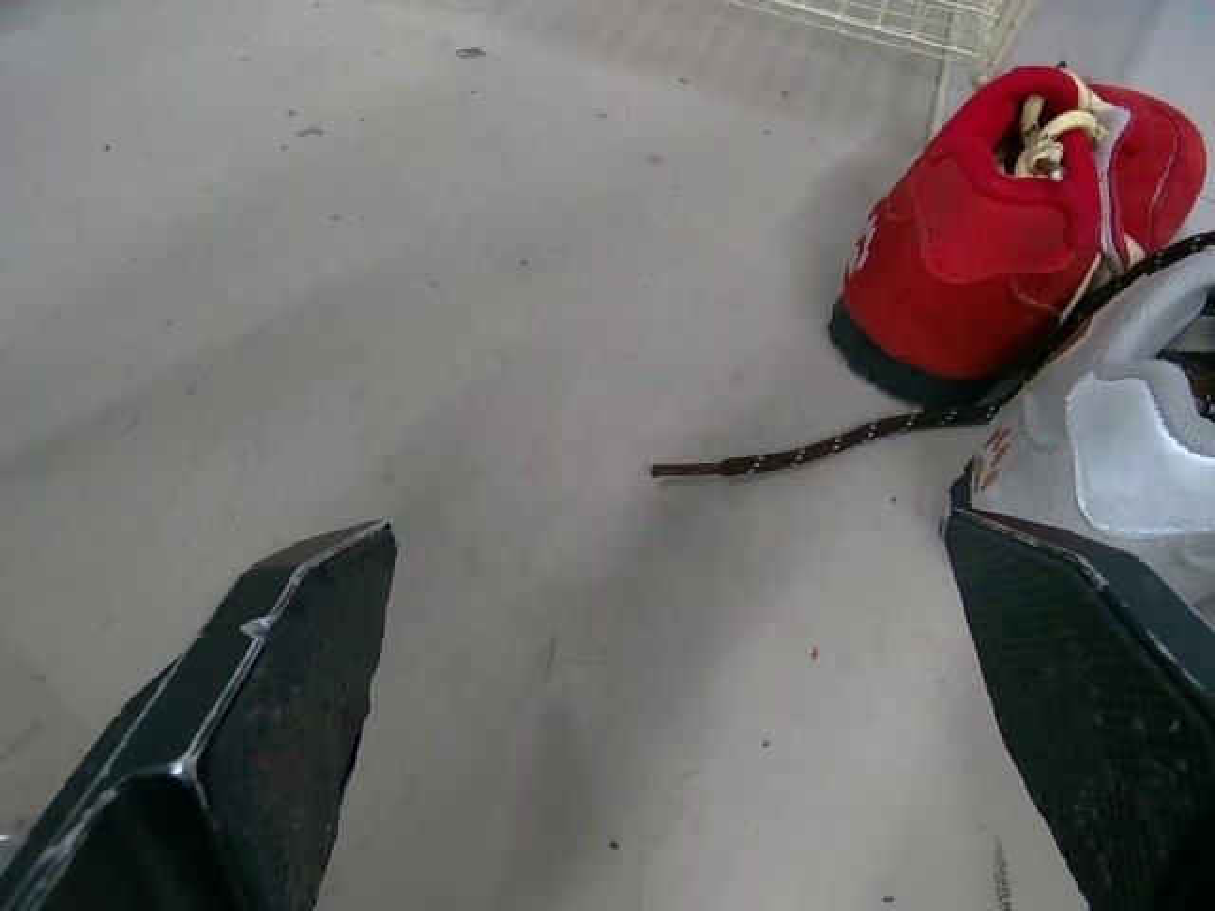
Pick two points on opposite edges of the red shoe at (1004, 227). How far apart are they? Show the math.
True size ≈ 5.0 cm
Edges: (927, 151), (1075, 298)
Size in pixels = √((1075 − 927)² + (298 − 151)²) = 209 px
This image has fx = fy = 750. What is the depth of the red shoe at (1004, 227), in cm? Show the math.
Distance = focal length × true size / size in pixels = 750 × 5.0 / 209 = 17.9 cm
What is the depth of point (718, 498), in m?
0.172
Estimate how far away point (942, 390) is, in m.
0.192
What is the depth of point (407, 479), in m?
0.167
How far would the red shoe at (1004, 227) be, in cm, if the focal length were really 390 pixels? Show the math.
Distance = focal length × true size / size in pixels = 390 × 5.0 / 209 = 9.3 cm
